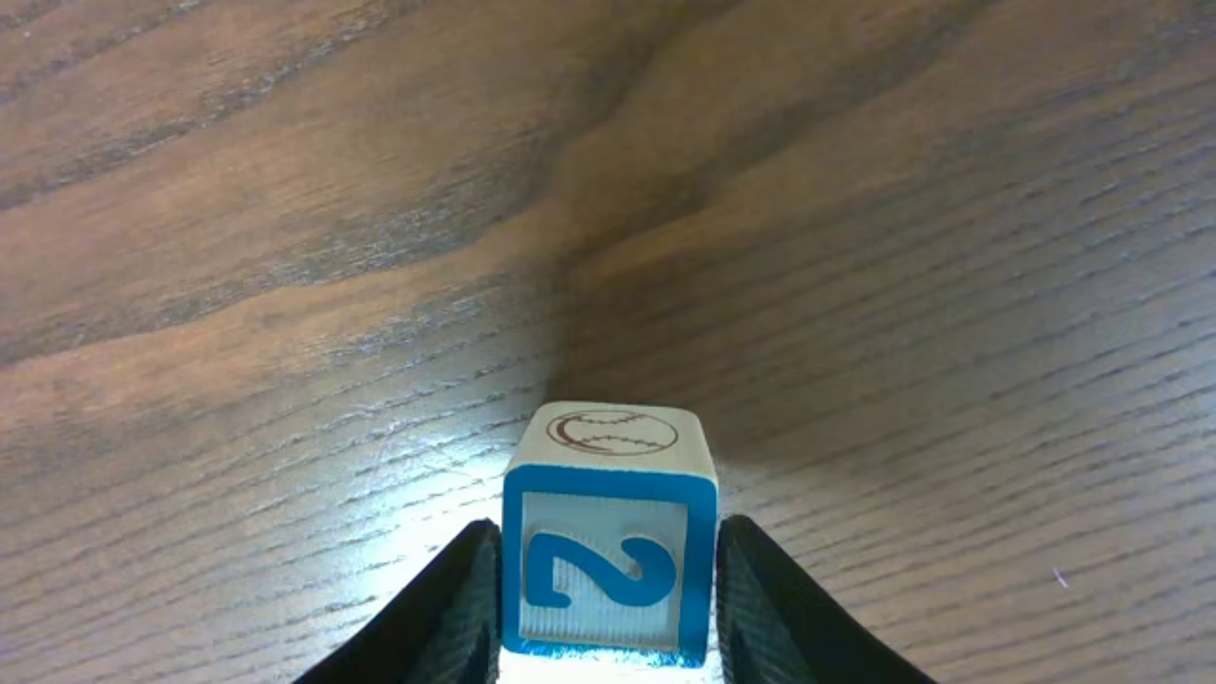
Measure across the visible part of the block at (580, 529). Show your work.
Actual size ≈ 2.8 cm
Edges: (505, 524), (713, 539)
Size in pixels = √((713 - 505)² + (539 - 524)²) = 209 px
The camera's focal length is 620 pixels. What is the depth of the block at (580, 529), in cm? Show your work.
Distance = focal length · actual size / size in pixels = 620 · 2.8 / 209 = 8.3 cm
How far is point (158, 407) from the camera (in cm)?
11.7
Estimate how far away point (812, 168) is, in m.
0.103
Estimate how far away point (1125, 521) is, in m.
0.110
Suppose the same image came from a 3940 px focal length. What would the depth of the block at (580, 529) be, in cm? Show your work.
Distance = focal length · actual size / size in pixels = 3940 · 2.8 / 209 = 52.8 cm
